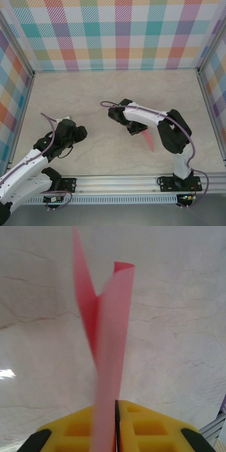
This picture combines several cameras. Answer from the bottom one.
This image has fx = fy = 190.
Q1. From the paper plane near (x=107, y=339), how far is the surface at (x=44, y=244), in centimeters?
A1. Approximately 8.3 cm.

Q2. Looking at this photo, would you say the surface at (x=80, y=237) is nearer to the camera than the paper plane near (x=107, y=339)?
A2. Yes

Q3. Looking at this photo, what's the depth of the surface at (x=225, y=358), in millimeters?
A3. It's about 355 mm away.

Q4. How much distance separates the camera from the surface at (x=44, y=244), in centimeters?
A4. That's 11.5 cm.

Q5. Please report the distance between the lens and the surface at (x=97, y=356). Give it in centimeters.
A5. Its depth is about 16.9 cm.

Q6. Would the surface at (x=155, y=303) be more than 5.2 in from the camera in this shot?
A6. Yes

